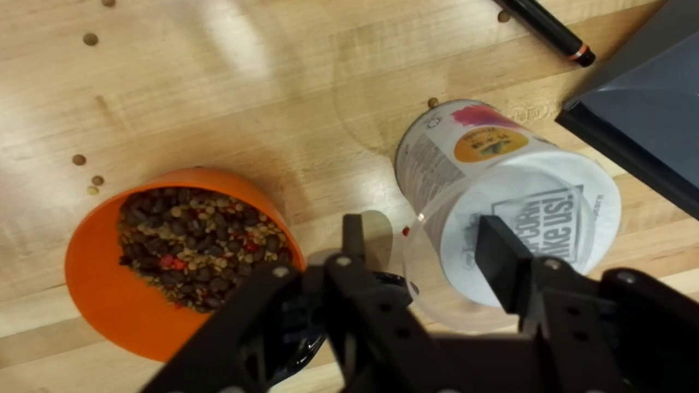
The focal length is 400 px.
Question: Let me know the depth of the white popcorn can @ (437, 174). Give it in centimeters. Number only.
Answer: 17.9

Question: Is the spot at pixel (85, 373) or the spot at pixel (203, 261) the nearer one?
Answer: spot at pixel (203, 261)

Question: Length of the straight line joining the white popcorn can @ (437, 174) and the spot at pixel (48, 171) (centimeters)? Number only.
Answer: 20.8

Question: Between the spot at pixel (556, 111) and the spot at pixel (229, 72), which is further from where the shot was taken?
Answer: spot at pixel (556, 111)

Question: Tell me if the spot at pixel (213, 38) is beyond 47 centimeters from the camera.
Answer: No.

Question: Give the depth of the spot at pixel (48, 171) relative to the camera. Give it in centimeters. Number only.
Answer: 22.0

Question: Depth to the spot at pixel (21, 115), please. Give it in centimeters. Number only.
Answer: 20.5

